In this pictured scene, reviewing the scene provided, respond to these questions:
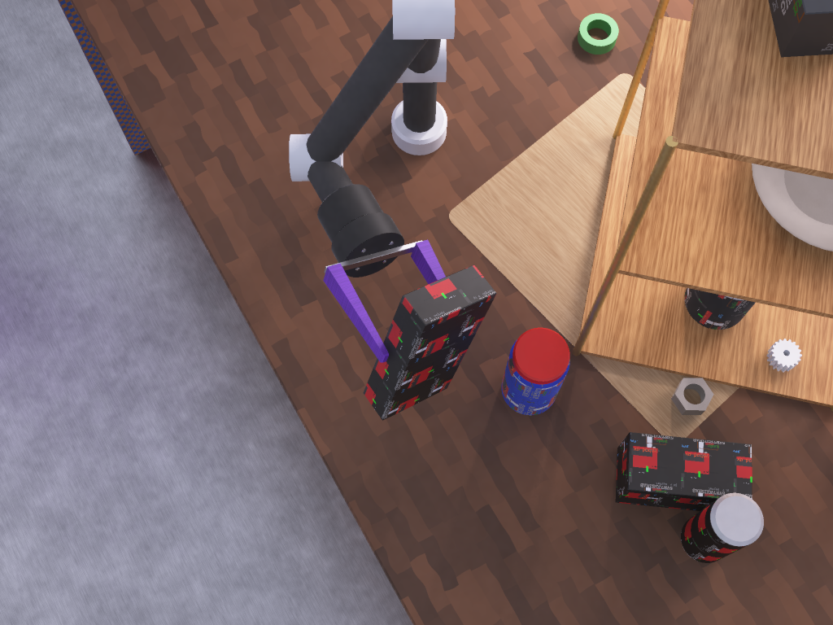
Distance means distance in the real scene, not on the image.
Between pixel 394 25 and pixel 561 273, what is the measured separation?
0.42 m

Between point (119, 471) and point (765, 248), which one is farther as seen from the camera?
point (119, 471)

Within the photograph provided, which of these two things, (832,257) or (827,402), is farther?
(827,402)

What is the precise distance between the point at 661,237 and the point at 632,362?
0.825 ft

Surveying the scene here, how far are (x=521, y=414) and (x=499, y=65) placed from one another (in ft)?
1.55

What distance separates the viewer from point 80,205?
2.05 meters

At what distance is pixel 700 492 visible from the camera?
1.13 metres

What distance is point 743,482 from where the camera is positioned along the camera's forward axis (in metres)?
1.14

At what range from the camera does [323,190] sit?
1.19 metres

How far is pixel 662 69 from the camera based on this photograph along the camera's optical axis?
1.11 meters

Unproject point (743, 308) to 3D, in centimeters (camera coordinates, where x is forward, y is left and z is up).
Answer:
(119.9, -36.6, 0.4)

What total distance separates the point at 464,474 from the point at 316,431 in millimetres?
177

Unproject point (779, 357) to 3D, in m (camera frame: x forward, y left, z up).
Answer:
(1.234, -0.418, -0.052)

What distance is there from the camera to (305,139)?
1.20 metres

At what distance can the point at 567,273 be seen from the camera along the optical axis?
1.30 meters

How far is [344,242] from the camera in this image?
1139 millimetres

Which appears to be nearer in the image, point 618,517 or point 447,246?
point 618,517

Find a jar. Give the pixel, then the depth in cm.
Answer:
[535, 371], 111.7 cm
